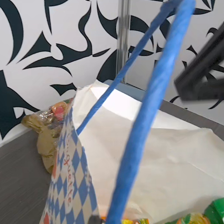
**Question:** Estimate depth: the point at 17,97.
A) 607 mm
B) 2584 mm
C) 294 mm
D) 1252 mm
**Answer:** A

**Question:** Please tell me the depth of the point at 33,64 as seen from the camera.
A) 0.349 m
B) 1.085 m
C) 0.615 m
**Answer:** C

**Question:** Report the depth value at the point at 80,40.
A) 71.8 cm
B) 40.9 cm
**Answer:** A

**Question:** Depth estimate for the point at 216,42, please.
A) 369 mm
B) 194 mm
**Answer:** B

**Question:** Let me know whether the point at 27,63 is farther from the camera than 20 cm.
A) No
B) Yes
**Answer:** B

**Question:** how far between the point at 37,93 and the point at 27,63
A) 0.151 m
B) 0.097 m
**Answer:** B

